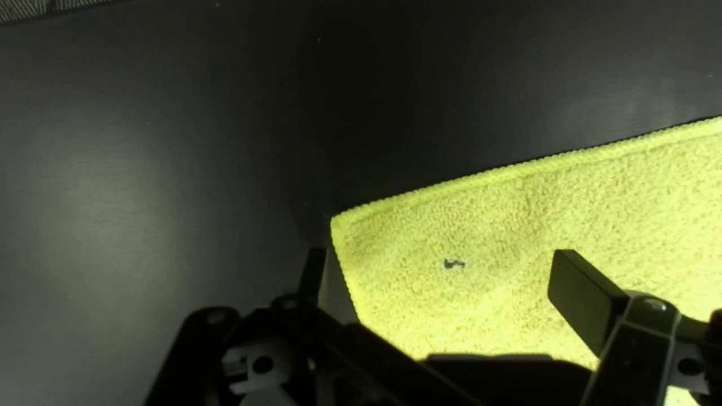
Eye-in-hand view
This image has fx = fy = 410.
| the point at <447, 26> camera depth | 15.3 centimetres |
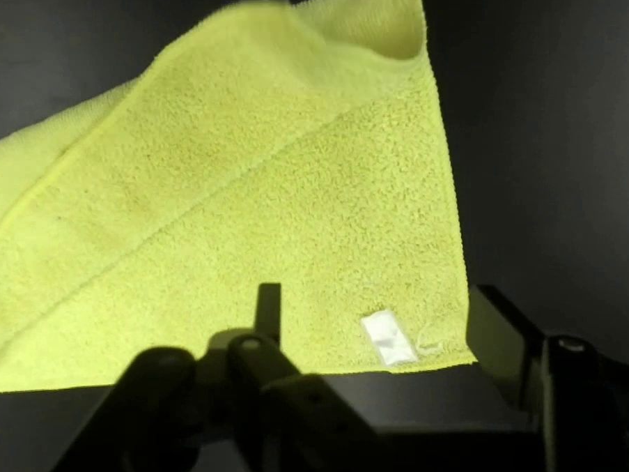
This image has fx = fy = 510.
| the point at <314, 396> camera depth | 9.5 centimetres |
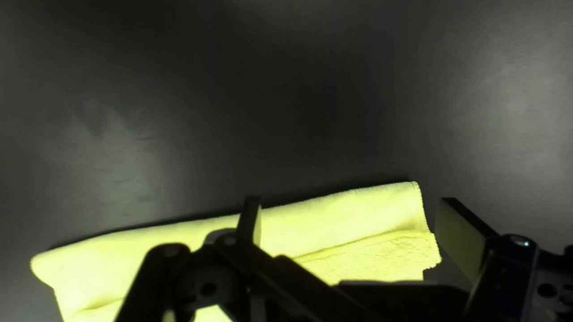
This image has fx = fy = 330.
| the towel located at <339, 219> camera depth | 27.3 centimetres |
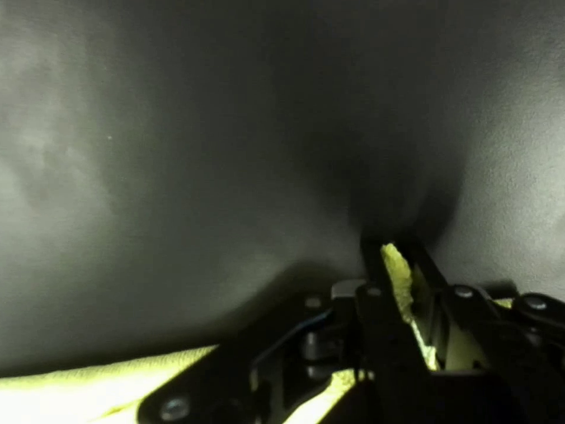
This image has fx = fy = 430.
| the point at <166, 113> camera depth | 16.5 centimetres |
